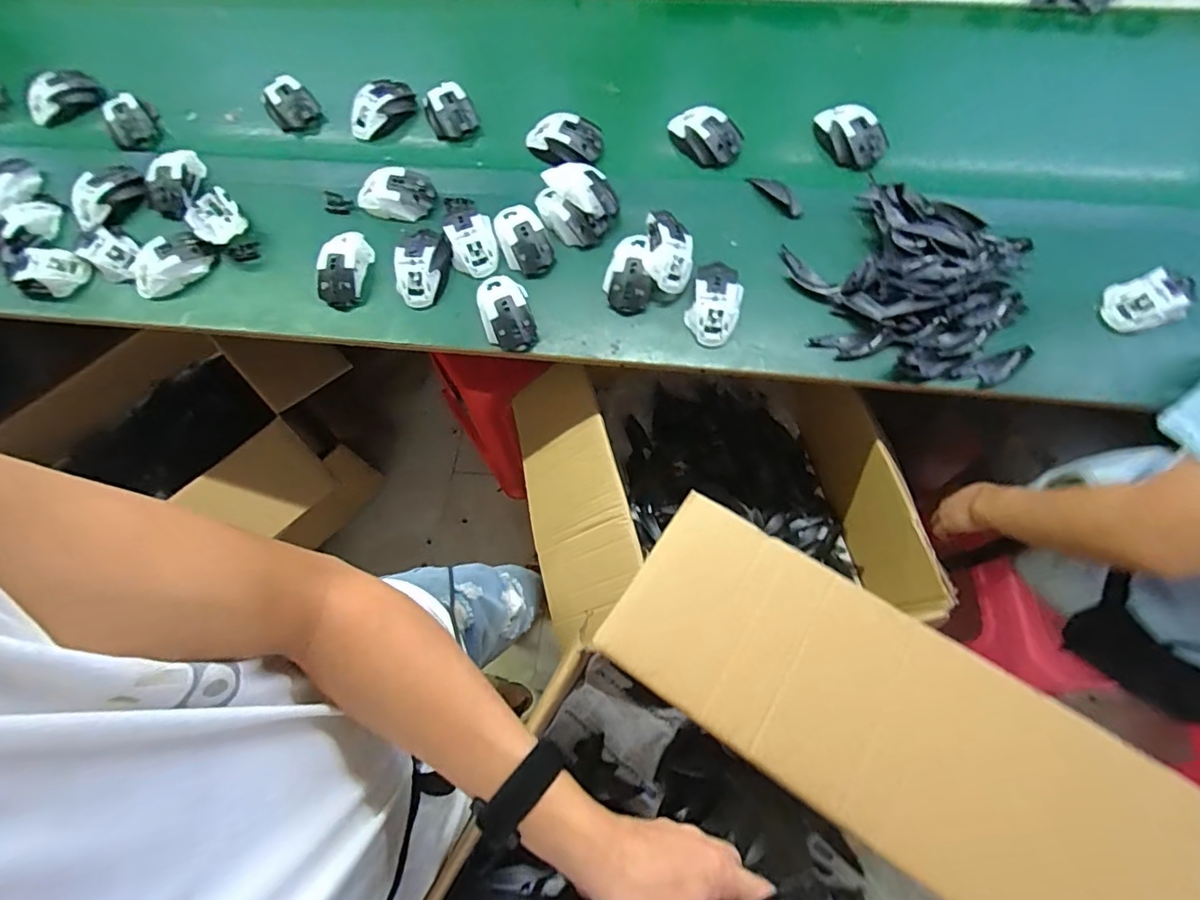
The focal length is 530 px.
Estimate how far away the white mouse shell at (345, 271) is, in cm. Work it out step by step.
Opposite edges: (345, 232), (345, 311)
True size ~ 11.0 cm
Size in pixels = 311 - 232 = 79 px
Distance from the camera = focal length * true size / size in pixels = 530 * 11.0 / 79 = 73.8 cm
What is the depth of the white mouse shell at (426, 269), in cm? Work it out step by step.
Opposite edges: (423, 229), (423, 309)
True size ~ 11.2 cm
Size in pixels = 309 - 229 = 80 px
Distance from the camera = focal length * true size / size in pixels = 530 * 11.2 / 80 = 74.2 cm
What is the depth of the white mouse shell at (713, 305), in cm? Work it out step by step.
Opposite edges: (726, 264), (703, 347)
True size ~ 11.3 cm
Size in pixels = sqrt((726 - 703)**2 + (347 - 264)**2) = 86 px
Distance from the camera = focal length * true size / size in pixels = 530 * 11.3 / 86 = 69.6 cm
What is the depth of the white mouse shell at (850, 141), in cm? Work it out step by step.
Opposite edges: (814, 136), (887, 136)
True size ~ 10.6 cm
Size in pixels = 887 - 814 = 73 px
Distance from the camera = focal length * true size / size in pixels = 530 * 10.6 / 73 = 77.0 cm
